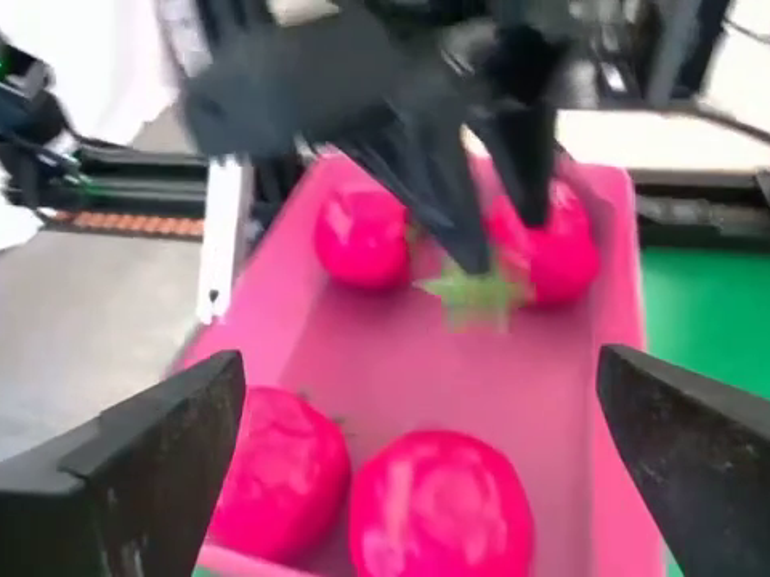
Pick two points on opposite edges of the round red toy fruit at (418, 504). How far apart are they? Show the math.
Real size ≈ 6.4 cm
Endpoints: (350, 504), (528, 504)
Apparent size = 528 − 350 = 178 px
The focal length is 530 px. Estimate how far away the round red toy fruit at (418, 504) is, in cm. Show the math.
Distance from the camera = focal length × real size ÷ apparent size = 530 × 6.4 ÷ 178 = 19.1 cm
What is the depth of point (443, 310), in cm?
32.8
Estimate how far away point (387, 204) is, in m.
0.322
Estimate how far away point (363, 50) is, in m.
0.119
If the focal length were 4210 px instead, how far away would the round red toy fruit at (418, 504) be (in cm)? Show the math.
Distance from the camera = focal length × real size ÷ apparent size = 4210 × 6.4 ÷ 178 = 151.4 cm
